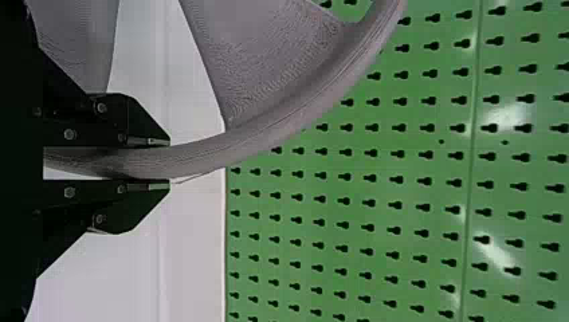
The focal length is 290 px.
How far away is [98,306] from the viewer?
0.385 m

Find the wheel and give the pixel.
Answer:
(248, 137)

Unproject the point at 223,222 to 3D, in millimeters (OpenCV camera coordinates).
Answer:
(-145, 136, 675)

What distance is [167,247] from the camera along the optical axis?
50.4cm

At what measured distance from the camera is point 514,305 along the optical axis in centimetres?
50.2

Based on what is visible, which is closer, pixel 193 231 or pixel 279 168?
pixel 193 231

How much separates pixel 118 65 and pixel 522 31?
638 mm

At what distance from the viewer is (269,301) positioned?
657 mm

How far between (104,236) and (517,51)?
0.703 m

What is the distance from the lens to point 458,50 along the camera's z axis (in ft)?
1.670

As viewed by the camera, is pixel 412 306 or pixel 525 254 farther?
pixel 412 306

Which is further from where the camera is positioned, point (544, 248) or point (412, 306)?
point (412, 306)

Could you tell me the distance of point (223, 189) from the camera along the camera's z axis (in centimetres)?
66.8

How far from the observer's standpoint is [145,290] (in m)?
0.461

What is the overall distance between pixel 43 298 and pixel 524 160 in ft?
2.371

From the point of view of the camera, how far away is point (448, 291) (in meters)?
0.536

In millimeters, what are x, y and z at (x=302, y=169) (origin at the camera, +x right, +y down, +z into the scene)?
(35, 13, 616)

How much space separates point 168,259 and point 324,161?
1.138ft
